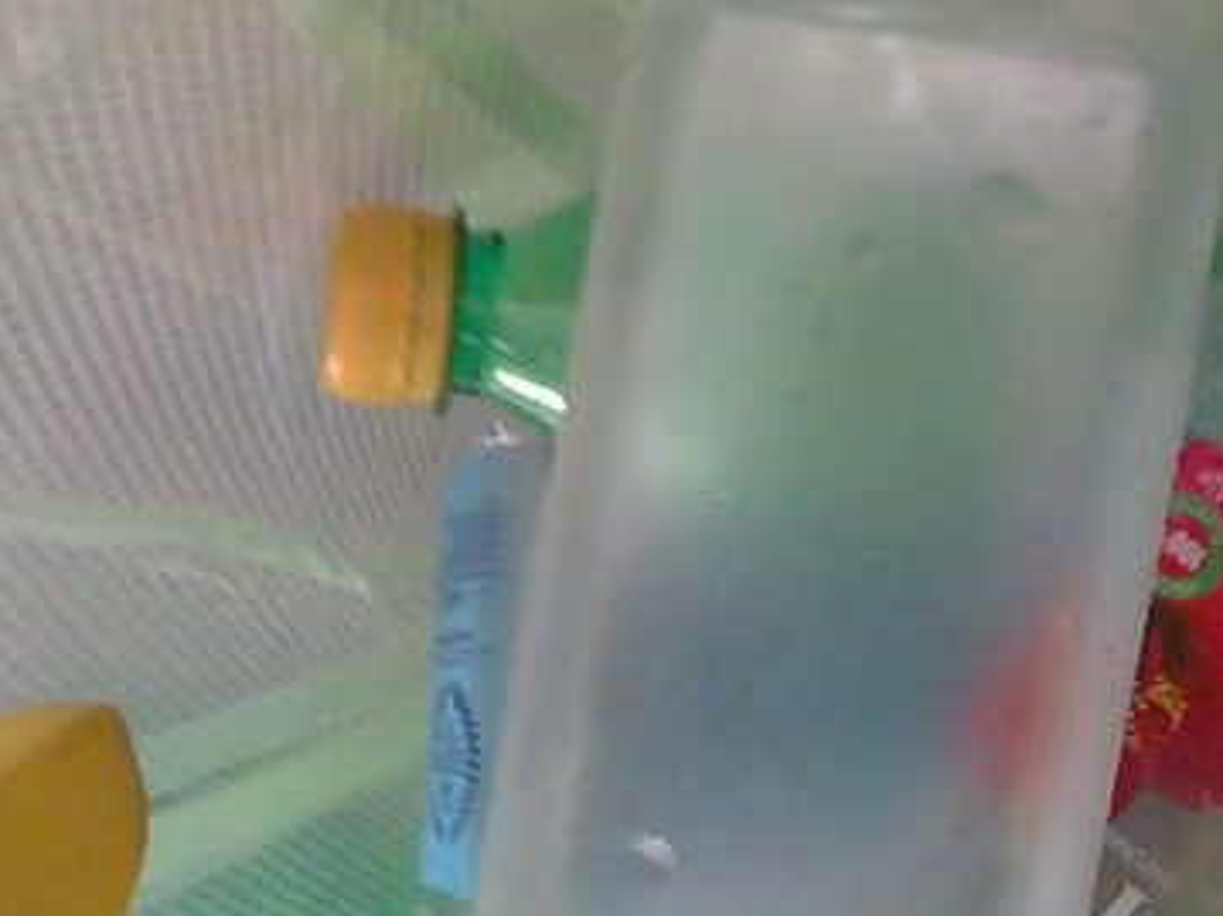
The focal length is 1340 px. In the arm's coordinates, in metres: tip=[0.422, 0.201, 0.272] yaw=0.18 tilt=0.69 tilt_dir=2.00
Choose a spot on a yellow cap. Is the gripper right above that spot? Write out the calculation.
Yellow cap: pixel (393, 267)
Where the gripper would land: (785, 762)
Error right in the image ≈ -0.073 m
Error up in the image ≈ 0.058 m
Image right, in the arm's axes = (cos(yaw), sin(yaw)) = (cos(0.18), sin(0.18)) = (0.984, 0.179)
Image up, in the arm's axes = (-sin(yaw), cos(yaw)) = (-0.179, 0.984)
Move = error right * image right + error up * image up = -0.073 * (0.984, 0.179) + 0.058 * (-0.179, 0.984) = (-0.082, 0.044) m
Goal = tip + move = (0.422, 0.201) + (-0.082, 0.044) = (0.340, 0.245) m
Length of the move = sqrt((-0.082)^2 + 0.044^2) = 0.093 m
Lined up (within 0.02 m)? 0.093 >= 0.02, so no
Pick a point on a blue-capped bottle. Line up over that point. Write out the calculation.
Blue-capped bottle: pixel (492, 495)
Where the gripper would land: (785, 762)
Error right in the image ≈ -0.076 m
Error up in the image ≈ 0.027 m
Image right, in the arm's axes = (cos(yaw), sin(yaw)) = (cos(0.18), sin(0.18)) = (0.984, 0.179)
Image up, in the arm's axes = (-sin(yaw), cos(yaw)) = (-0.179, 0.984)
Move = error right * image right + error up * image up = -0.076 * (0.984, 0.179) + 0.027 * (-0.179, 0.984) = (-0.080, 0.013) m
Goal = tip + move = (0.422, 0.201) + (-0.080, 0.013) = (0.342, 0.214) m
Length of the move = sqrt((-0.080)^2 + 0.013^2) = 0.081 m
Lined up to begin with (within 0.02 m)? 0.081 >= 0.02, so no
